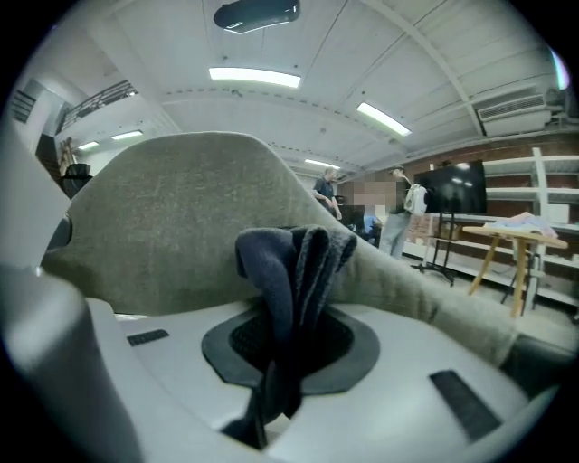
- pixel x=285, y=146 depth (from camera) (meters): 3.872
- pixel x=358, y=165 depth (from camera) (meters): 4.470
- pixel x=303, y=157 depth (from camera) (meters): 4.194
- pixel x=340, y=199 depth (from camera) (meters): 2.358
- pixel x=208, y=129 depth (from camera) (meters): 2.846
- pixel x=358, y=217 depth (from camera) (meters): 3.037
